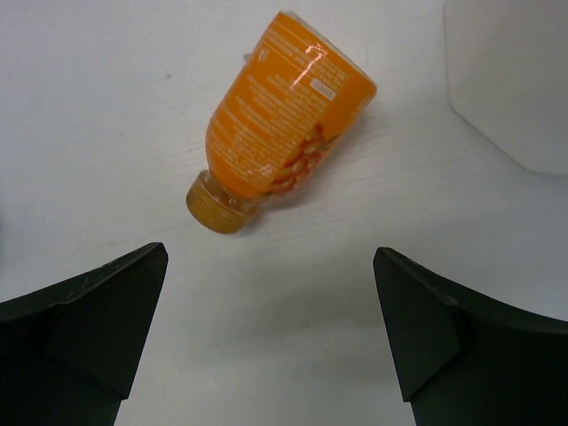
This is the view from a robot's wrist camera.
(1) Hey, how wide's the orange bottle at <296, 95>? Reply in plain English.
Solution: I'd put it at 5.7 centimetres.
(2) What is the longest dimension of the orange bottle at <296, 95>? Reply in plain English.
Solution: 11.6 centimetres.
